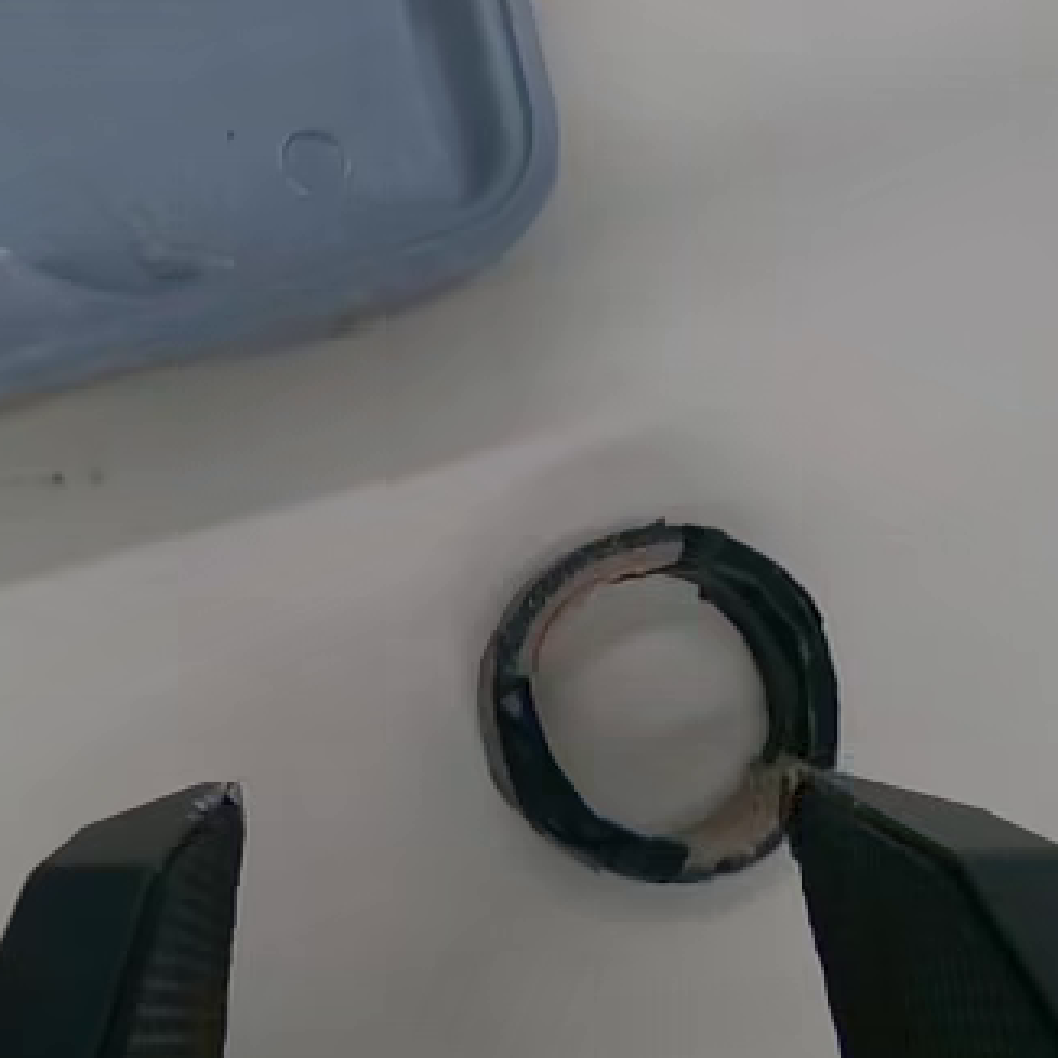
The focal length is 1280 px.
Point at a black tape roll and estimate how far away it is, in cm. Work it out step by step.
Position in the image: (744, 585)
Opposite edges: (565, 845), (757, 556)
Span in pixels = √((757 − 565)² + (845 − 556)²) = 347 px
Real span ≈ 4.0 cm
Depth = focal length × real span ÷ span in pixels = 1280 × 4.0 ÷ 347 = 14.8 cm
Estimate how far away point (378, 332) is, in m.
0.146
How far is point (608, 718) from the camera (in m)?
0.149
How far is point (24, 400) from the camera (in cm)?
14.2
